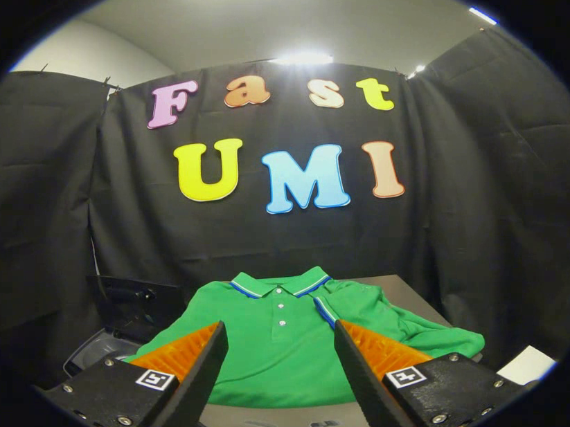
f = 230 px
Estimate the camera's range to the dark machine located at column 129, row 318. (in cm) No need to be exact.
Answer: About 44 cm.
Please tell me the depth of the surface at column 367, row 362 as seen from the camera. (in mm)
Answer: About 80 mm.
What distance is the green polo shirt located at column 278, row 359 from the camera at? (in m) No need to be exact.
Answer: About 0.19 m.
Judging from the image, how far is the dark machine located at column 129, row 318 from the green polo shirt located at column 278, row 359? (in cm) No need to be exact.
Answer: About 51 cm.
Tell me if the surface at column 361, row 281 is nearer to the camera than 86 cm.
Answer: Yes.
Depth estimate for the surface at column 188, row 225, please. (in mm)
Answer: About 924 mm.
